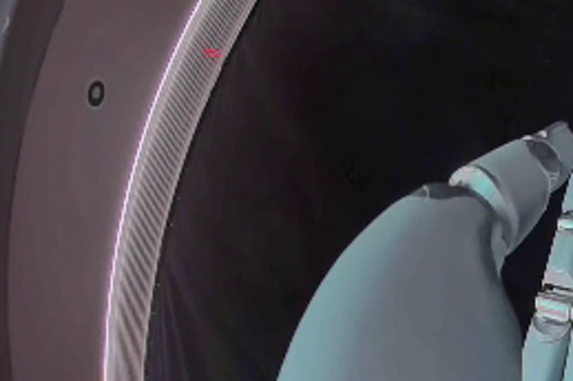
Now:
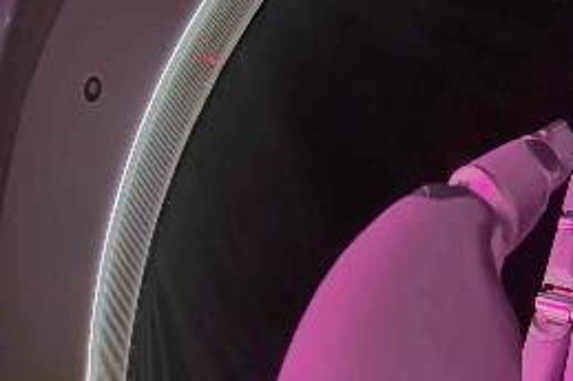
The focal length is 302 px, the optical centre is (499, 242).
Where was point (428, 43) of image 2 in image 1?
[433, 16]
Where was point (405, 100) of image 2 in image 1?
[413, 74]
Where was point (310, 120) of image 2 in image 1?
[317, 103]
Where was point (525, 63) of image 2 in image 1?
[532, 29]
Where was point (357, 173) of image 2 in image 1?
[367, 151]
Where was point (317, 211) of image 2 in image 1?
[328, 192]
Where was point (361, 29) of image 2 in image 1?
[364, 9]
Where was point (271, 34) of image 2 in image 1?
[272, 23]
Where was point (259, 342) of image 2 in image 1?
[275, 328]
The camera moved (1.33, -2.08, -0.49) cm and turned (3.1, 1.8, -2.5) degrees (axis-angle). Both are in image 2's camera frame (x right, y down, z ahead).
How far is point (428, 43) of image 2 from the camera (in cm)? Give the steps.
Match in image 1: (433, 16)
Lens distortion: too large to triangulate
Depth ~ 70.0 cm
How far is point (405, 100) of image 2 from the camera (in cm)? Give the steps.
Match in image 1: (413, 74)
Lens distortion: too large to triangulate
Depth ~ 68.2 cm
